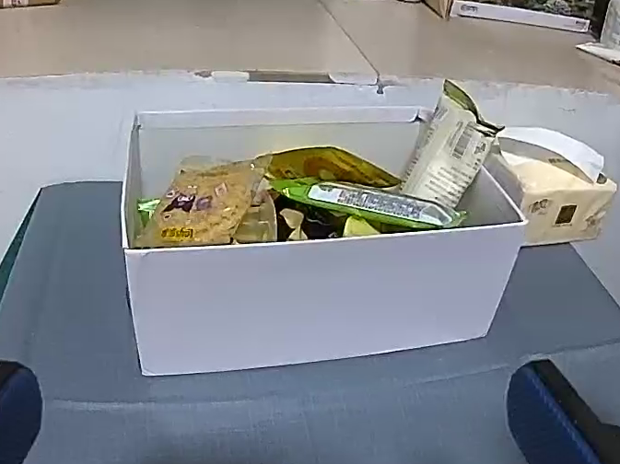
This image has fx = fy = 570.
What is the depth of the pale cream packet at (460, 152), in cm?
48.6
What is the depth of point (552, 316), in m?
0.473
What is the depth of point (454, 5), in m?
0.857
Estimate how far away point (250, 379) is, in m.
0.401
